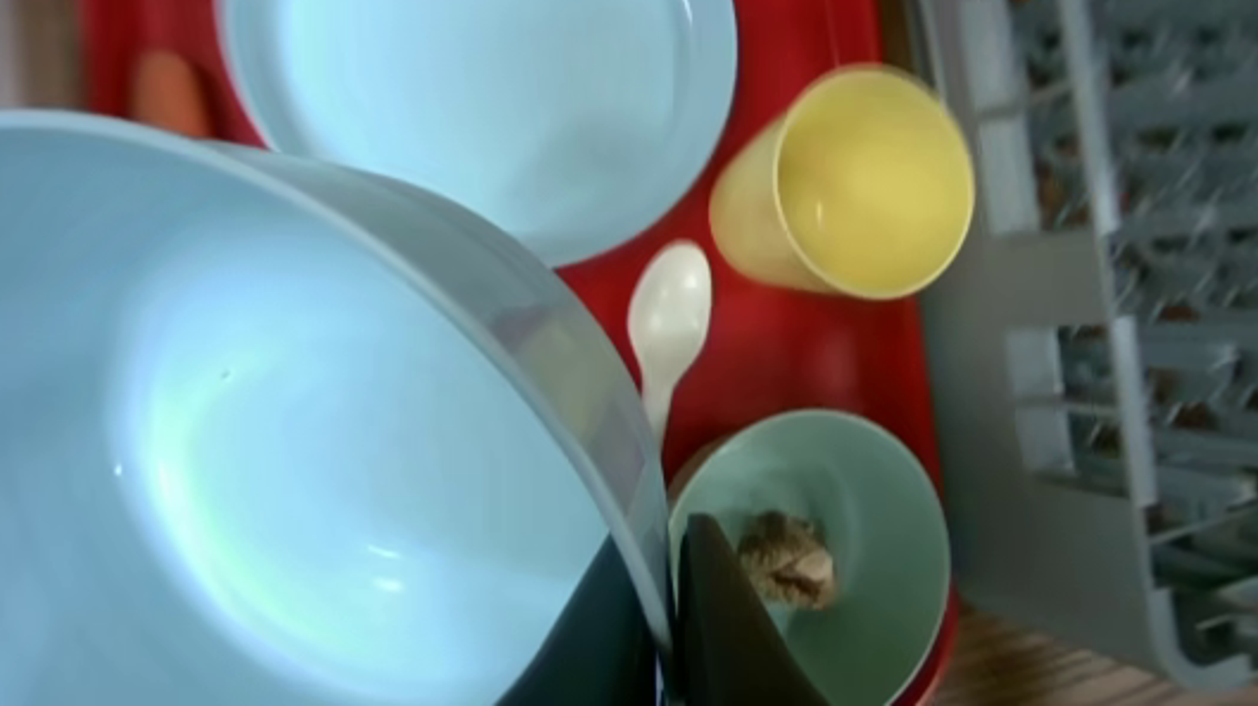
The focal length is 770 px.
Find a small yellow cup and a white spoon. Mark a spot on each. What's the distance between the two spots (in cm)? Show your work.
Small yellow cup: at (845, 193), depth ≈ 31.9 cm
White spoon: at (669, 300), depth ≈ 30.5 cm
Offset across the image ≈ 8.5 cm
Depth offset = 31.9 − 30.5 = 1.4 cm
Straight-line distance = √(offset across the image² + depth offset²) = √(8.5² + 1.4²) = 8.6 cm
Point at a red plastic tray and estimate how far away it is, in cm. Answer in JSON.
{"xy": [807, 350], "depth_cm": 33.3}
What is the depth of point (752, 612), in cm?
6.9
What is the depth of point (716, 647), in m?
0.062
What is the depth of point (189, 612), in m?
0.132
